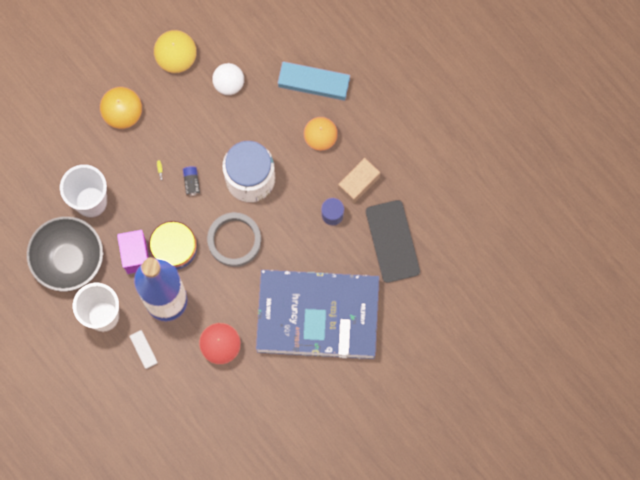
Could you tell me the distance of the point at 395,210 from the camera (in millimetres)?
3144

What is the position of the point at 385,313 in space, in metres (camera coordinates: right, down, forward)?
(0.118, 0.132, 3.111)

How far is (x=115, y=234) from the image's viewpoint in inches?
123.71

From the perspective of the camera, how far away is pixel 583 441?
3.060 m

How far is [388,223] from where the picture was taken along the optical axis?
3.138 meters

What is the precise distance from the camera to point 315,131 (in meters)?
3.128

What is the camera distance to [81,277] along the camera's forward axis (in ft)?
10.216

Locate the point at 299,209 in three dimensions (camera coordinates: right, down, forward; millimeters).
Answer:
(-37, -56, 3153)

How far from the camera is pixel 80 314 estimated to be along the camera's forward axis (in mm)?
3031

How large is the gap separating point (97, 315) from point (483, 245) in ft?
2.327

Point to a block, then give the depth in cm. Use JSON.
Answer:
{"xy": [143, 349], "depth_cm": 308.5}

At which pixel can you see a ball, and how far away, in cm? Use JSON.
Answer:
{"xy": [228, 79], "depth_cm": 314.9}

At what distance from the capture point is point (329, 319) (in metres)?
3.072

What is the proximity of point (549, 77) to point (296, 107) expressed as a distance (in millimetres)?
473

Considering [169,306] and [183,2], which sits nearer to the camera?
[169,306]

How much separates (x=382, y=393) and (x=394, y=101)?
54.4 centimetres

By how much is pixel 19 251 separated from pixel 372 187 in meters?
0.653
